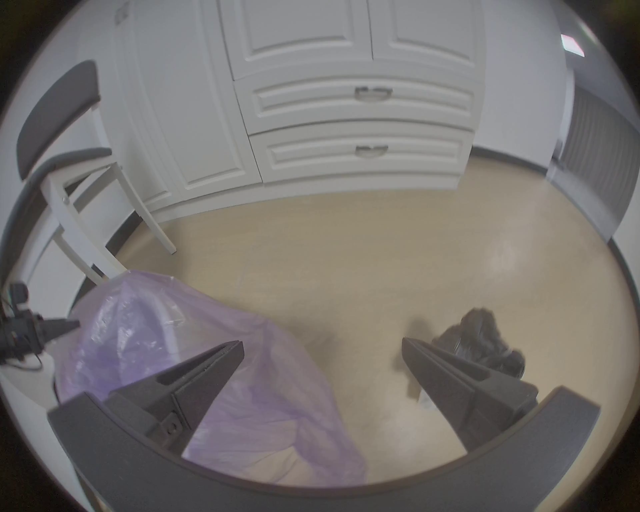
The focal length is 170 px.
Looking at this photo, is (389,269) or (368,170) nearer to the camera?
(389,269)

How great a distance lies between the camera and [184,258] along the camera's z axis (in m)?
0.513

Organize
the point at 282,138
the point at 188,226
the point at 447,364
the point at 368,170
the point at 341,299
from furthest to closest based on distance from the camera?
the point at 188,226, the point at 368,170, the point at 282,138, the point at 341,299, the point at 447,364

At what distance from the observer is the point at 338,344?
0.296m

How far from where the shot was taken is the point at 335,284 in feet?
1.254

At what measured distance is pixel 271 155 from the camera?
52.8 centimetres

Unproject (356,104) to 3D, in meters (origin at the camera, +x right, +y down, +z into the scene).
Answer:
(0.106, -0.445, 0.398)

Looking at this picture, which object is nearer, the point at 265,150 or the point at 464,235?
the point at 464,235

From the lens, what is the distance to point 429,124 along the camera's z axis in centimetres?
41.8

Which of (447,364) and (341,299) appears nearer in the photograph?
(447,364)

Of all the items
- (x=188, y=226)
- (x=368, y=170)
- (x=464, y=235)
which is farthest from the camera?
(x=188, y=226)

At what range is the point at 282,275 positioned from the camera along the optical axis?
16.40 inches

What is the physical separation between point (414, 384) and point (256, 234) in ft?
1.832

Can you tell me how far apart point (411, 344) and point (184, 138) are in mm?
798

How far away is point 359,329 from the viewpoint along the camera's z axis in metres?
0.310

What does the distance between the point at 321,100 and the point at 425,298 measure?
58.6 cm

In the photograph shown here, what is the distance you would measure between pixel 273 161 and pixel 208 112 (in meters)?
0.282

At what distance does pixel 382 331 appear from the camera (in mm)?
299

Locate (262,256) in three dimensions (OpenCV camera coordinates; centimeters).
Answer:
(-16.0, 0.0, 46.9)

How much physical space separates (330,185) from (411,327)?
1.771ft

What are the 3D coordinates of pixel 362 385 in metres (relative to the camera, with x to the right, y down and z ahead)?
(0.070, 0.215, 0.244)

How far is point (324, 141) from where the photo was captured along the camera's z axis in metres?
0.494

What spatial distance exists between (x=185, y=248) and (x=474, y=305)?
891 mm
